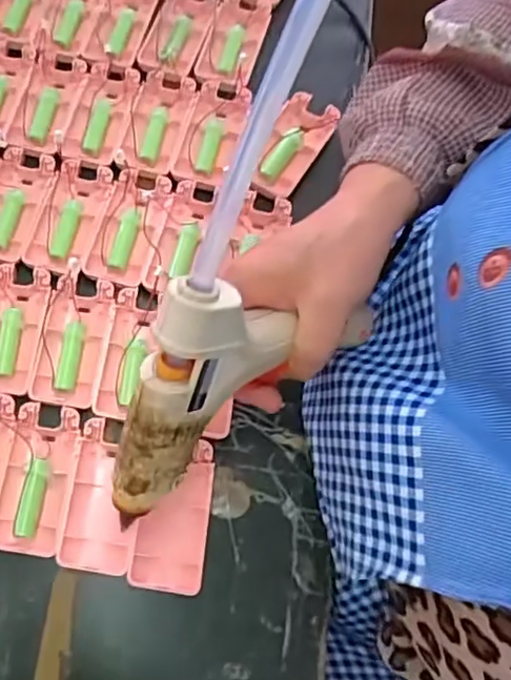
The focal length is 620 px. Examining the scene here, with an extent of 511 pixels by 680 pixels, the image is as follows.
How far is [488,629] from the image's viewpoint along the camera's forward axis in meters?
0.271

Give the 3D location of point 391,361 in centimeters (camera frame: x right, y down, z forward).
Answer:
(6.9, 1.2, 35.1)

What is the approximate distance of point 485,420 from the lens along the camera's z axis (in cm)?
27.2

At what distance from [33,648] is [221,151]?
1.249 ft

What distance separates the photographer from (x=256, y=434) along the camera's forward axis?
424 mm

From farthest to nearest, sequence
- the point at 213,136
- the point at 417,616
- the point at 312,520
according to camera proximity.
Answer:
the point at 213,136 > the point at 312,520 > the point at 417,616

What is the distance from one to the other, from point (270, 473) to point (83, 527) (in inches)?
5.01

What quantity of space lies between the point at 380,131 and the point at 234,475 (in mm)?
226

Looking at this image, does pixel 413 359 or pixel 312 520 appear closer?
pixel 413 359

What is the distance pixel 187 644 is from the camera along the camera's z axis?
375mm

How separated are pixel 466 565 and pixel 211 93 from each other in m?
0.392

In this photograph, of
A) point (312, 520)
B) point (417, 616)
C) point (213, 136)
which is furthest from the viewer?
point (213, 136)

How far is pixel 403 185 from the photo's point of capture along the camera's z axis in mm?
338

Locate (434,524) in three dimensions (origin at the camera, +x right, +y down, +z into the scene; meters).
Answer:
(0.073, 0.079, 0.280)

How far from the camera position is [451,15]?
39.5 centimetres

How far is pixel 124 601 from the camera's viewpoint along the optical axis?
0.378 m

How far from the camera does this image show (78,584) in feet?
1.235

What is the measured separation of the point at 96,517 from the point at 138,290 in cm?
15.8

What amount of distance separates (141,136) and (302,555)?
1.087 feet

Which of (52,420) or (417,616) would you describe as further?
(52,420)

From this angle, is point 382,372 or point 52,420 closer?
point 382,372

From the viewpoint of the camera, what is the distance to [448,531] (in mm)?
273

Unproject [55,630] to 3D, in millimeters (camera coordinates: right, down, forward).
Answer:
(-125, 181, 365)
